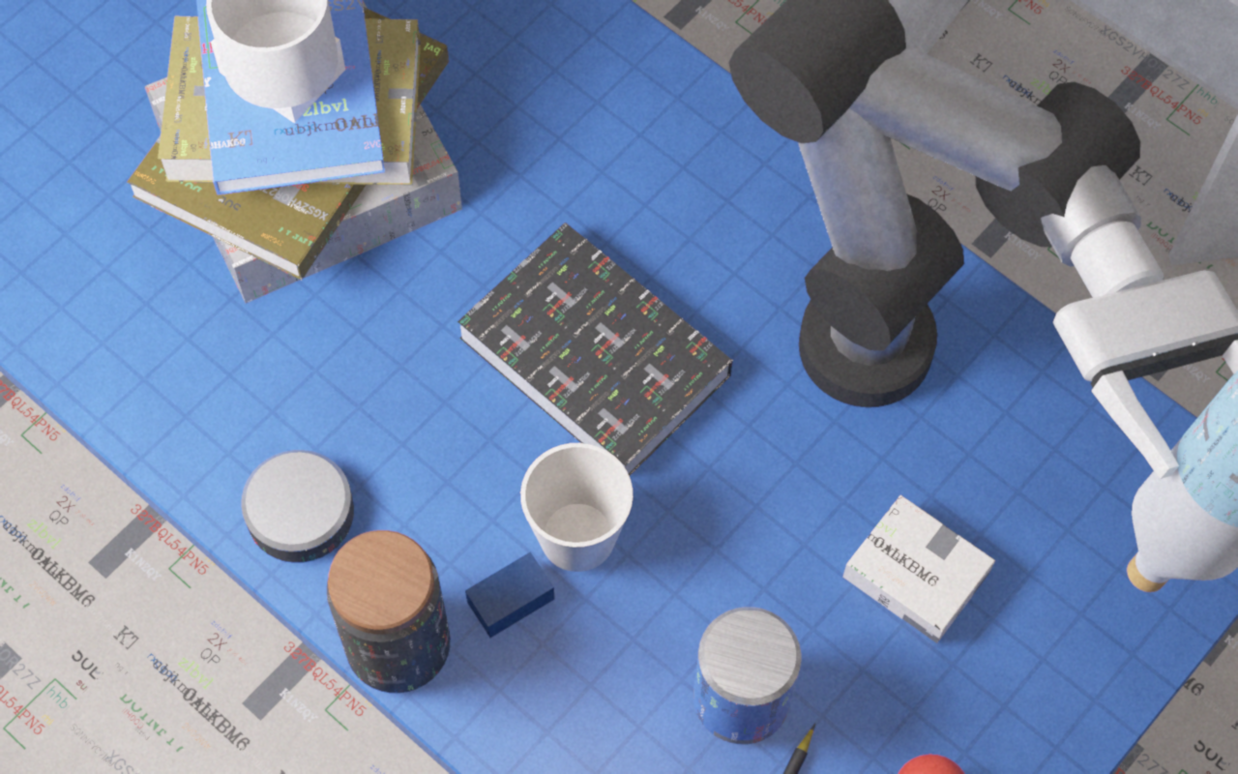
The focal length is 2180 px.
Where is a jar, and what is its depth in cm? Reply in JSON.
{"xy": [389, 610], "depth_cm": 153.5}
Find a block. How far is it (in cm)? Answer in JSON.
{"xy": [510, 594], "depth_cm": 166.8}
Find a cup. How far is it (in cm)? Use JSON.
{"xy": [576, 504], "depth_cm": 172.6}
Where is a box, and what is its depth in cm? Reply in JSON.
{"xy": [918, 569], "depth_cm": 167.8}
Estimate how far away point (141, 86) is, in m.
1.89
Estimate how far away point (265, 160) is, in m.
1.70
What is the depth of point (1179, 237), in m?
2.52
